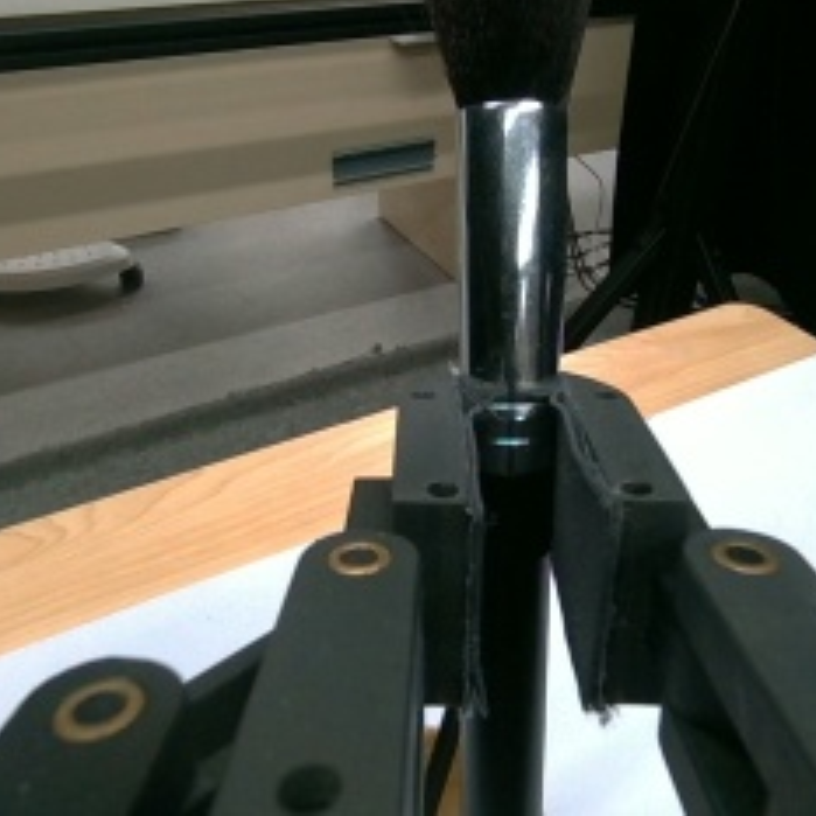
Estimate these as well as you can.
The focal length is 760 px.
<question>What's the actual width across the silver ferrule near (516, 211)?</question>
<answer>about 1.1 cm</answer>
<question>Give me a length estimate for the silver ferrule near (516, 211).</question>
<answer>about 3.9 cm</answer>
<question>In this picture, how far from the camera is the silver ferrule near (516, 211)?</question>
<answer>about 7.9 cm</answer>
